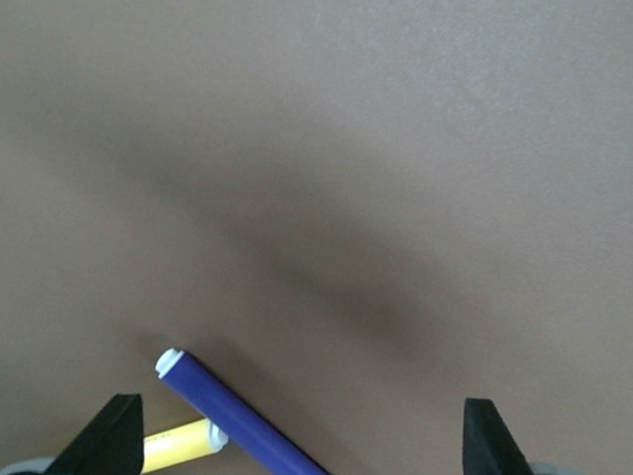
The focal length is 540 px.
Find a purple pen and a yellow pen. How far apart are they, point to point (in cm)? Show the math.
Purple pen: pixel (258, 440), depth ~ 24.6 cm
Yellow pen: pixel (181, 446), depth ~ 24.9 cm
Difference in the image plane ~ 3.6 cm
Depth difference = 24.9 - 24.6 = 0.3 cm
Total distance = sqrt(difference in the image plane**2 + depth difference**2) = sqrt(3.6**2 + 0.3**2) = 3.6 cm
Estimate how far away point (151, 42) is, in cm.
22.5
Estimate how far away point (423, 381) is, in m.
0.246
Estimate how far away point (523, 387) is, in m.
0.244
